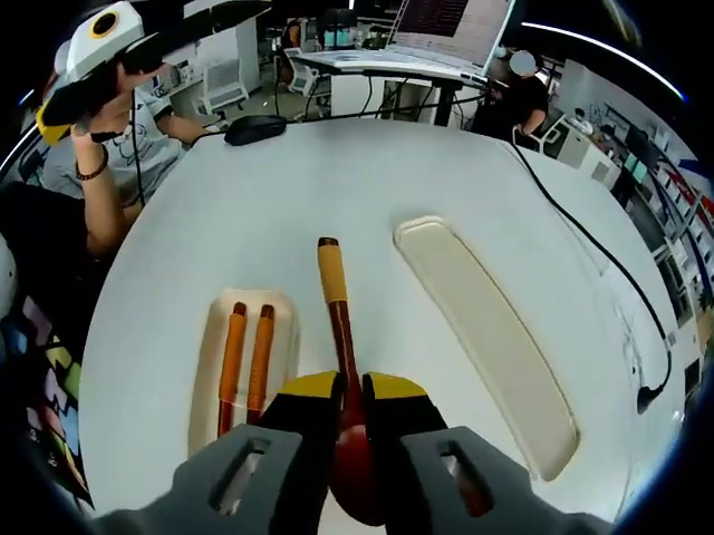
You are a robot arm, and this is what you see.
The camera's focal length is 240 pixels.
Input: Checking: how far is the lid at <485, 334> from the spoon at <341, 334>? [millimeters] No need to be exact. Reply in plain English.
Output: The actual distance between the lid at <485, 334> and the spoon at <341, 334> is close to 96 millimeters.
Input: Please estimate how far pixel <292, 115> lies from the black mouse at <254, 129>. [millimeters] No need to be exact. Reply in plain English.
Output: The direct distance between pixel <292, 115> and the black mouse at <254, 129> works out to 2616 millimeters.
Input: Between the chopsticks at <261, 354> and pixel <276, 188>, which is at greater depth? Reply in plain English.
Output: Between the chopsticks at <261, 354> and pixel <276, 188>, the object deeper in the scene is pixel <276, 188>.
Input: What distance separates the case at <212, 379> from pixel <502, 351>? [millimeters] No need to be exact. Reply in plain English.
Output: A straight line from the case at <212, 379> to pixel <502, 351> would be 185 millimeters long.
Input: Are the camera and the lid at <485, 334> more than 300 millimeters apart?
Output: no
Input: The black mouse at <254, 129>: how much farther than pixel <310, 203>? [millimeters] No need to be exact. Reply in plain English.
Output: The black mouse at <254, 129> is more remote from the camera than pixel <310, 203> by 74 millimeters.
